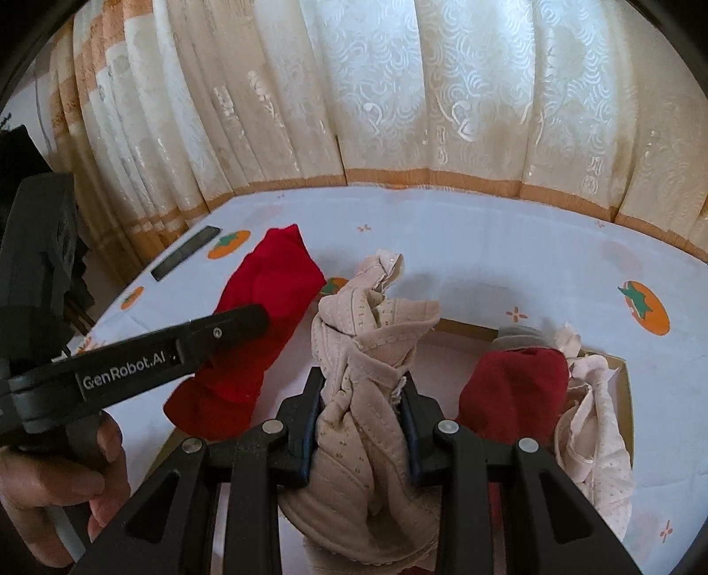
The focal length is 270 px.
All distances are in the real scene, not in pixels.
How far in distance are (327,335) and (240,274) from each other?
70mm

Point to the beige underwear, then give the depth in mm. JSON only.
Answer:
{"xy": [372, 354], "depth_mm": 104}

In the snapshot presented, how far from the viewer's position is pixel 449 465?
63 mm

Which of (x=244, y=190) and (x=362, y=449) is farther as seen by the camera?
(x=244, y=190)

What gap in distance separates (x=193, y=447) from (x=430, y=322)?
0.102 m

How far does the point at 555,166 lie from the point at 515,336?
1.114 feet

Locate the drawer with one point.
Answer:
(622, 376)

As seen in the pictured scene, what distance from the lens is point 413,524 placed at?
60 mm

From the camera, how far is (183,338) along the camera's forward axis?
0.080m

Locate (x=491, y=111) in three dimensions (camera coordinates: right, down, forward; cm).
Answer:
(19.3, -27.7, 28.2)

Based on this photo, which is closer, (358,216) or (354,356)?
(354,356)

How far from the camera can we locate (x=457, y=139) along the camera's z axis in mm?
341

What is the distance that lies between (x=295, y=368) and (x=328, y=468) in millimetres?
154

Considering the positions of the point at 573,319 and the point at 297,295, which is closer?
the point at 297,295

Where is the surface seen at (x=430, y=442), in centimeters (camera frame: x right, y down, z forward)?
(2.2, 4.1, 7.2)

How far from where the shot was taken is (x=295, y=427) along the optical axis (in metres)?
0.078

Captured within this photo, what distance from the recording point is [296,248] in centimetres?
15.5

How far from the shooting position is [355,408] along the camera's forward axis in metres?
0.087

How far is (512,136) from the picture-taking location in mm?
298
